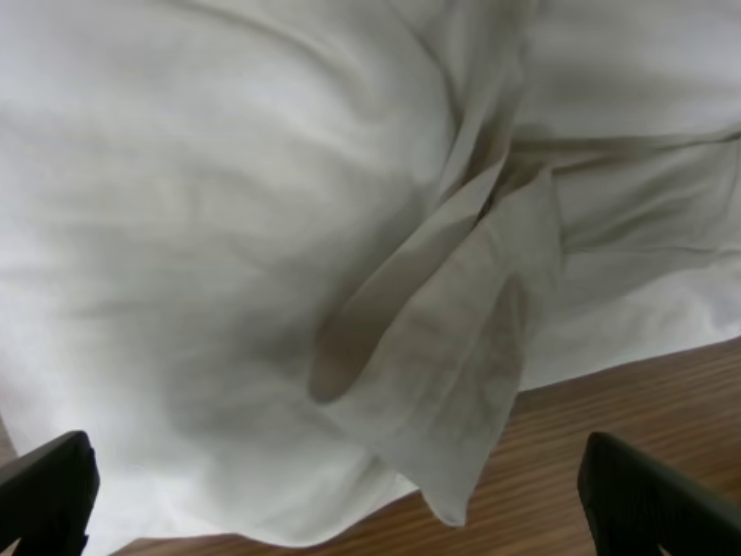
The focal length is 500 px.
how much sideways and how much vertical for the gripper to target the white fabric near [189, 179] 0.035m to the left and 0.041m up
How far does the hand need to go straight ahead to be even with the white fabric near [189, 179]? Approx. 0.046m
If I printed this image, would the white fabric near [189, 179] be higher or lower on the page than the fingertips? Higher
